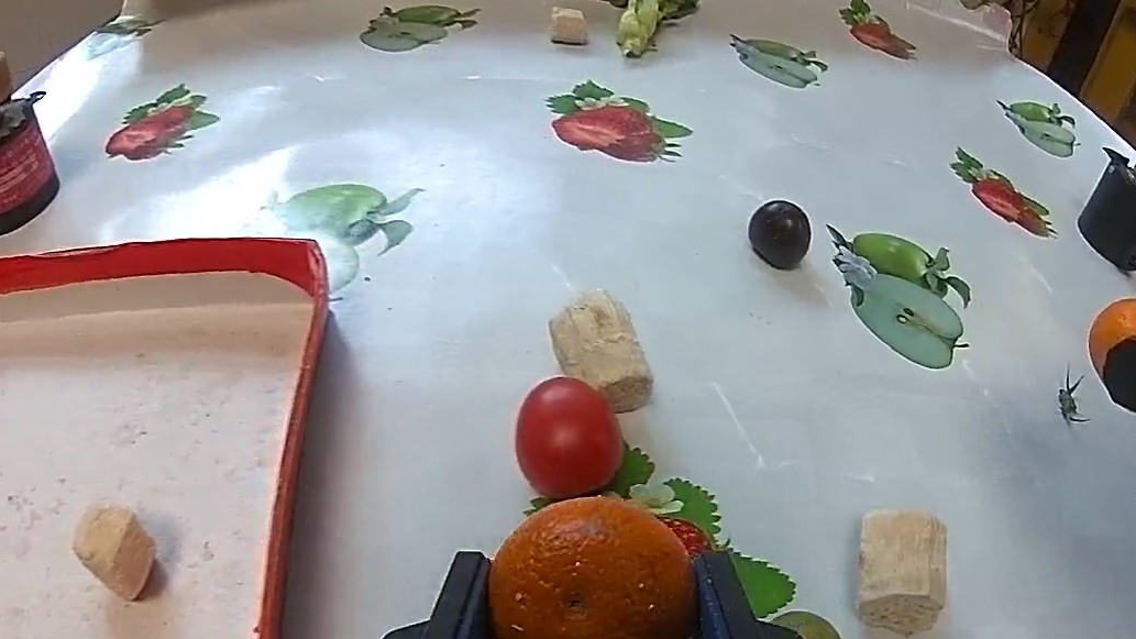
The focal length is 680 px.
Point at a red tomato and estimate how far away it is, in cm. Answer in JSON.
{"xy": [565, 431], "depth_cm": 18.7}
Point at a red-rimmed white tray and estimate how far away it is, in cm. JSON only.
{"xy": [143, 376], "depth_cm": 20.7}
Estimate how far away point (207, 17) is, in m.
0.422
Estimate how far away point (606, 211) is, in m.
0.294
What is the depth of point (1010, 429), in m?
0.244
